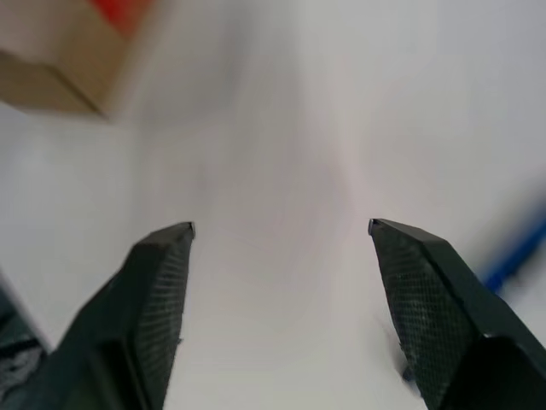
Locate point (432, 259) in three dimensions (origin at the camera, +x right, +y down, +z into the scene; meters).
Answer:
(0.036, 0.012, 0.069)

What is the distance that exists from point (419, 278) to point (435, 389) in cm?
2.2

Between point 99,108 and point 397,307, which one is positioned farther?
point 99,108

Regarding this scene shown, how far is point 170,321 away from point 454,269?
0.203 ft

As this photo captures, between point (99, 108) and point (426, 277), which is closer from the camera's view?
point (426, 277)

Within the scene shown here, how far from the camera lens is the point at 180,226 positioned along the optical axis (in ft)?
0.33

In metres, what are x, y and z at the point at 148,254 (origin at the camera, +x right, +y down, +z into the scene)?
(-0.025, 0.012, 0.072)

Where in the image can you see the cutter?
(515, 257)

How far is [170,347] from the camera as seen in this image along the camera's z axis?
0.07 meters

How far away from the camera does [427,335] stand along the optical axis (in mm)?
68

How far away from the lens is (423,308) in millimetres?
70

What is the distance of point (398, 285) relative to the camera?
0.08 meters

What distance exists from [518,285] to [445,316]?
4.77 inches

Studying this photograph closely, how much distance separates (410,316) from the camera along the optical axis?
7.6cm

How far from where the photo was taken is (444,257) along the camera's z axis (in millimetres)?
69

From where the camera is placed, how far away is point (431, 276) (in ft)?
0.22
